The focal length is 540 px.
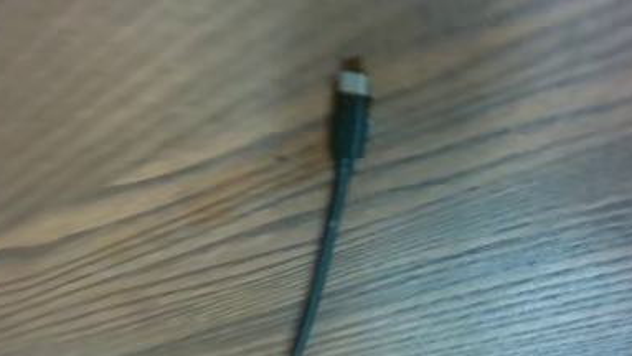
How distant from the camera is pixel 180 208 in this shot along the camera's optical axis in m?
0.202

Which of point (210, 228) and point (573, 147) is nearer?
point (573, 147)

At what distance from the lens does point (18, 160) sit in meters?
0.206

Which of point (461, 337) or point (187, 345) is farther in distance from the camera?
point (187, 345)

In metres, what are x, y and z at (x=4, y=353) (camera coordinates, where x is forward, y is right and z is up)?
(0.244, -0.153, -0.086)

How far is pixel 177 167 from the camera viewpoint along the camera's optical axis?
0.644ft

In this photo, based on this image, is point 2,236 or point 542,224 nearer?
point 542,224

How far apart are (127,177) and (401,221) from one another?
104 mm

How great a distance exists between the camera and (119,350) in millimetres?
231

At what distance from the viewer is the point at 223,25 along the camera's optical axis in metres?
0.177

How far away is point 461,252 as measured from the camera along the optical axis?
191 millimetres

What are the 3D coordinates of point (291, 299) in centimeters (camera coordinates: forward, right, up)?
(20.8, -1.0, -4.8)

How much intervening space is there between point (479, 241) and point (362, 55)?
0.246 feet

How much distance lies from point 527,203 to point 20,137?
18.8 cm

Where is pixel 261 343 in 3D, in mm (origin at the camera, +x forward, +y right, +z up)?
(218, -23, -69)

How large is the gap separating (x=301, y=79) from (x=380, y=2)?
3.4 centimetres

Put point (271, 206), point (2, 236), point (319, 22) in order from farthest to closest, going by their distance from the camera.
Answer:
point (2, 236) → point (271, 206) → point (319, 22)

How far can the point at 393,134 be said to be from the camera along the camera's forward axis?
18.1 cm

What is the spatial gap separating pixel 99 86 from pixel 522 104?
0.468 feet

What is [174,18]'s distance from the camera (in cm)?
17.9

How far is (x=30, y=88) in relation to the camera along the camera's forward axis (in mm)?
195

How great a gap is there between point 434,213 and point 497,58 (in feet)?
0.175

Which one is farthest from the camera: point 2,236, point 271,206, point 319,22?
point 2,236
